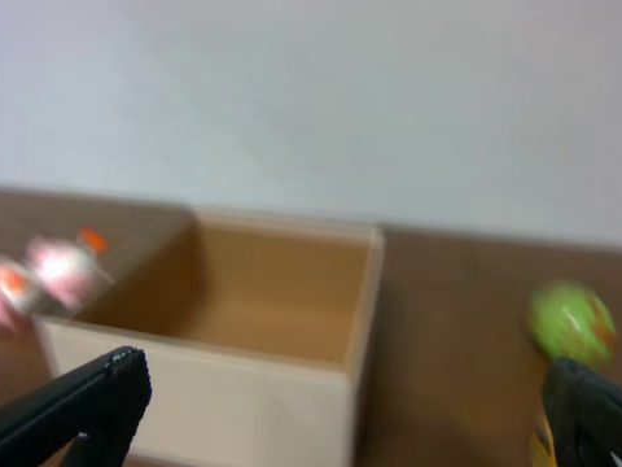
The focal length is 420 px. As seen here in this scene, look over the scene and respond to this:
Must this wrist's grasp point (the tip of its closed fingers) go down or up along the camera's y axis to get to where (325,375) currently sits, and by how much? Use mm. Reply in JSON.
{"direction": "down", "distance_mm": 39}

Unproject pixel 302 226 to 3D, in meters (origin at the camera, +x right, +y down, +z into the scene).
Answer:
(-0.007, -0.007, 0.394)

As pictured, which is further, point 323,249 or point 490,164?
point 490,164

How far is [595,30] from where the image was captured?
17.73 inches

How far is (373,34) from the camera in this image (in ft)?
1.666

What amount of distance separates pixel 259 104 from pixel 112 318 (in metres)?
0.366

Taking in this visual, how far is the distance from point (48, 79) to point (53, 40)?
0.190 ft

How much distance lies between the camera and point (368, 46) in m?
0.515

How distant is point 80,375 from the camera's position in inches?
3.27

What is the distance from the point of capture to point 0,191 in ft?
2.365

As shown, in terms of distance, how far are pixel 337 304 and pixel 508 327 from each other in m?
0.174

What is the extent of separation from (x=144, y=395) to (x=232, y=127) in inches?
21.24

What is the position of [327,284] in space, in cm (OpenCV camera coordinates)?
(1.6, 5.0, 40.9)

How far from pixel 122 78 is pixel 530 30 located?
21.27 inches

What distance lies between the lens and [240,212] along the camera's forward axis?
656 millimetres

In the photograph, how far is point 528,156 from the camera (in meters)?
0.523

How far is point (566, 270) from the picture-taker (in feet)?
1.670

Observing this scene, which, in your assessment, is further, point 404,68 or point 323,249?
point 404,68

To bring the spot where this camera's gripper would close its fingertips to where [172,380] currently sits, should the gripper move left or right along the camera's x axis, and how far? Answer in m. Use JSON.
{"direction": "left", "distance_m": 0.084}

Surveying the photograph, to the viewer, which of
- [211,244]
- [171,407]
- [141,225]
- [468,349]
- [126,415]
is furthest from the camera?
[141,225]

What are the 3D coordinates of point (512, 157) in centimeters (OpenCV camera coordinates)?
(26.3, -9.9, 52.9)

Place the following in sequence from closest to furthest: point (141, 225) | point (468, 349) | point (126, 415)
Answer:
point (126, 415) → point (468, 349) → point (141, 225)

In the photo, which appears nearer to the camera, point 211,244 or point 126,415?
point 126,415

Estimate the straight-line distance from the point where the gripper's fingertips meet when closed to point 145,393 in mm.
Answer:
47

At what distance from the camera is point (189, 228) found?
398 millimetres

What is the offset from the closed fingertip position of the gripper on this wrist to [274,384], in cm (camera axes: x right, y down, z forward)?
(-2.6, 4.6, 13.2)
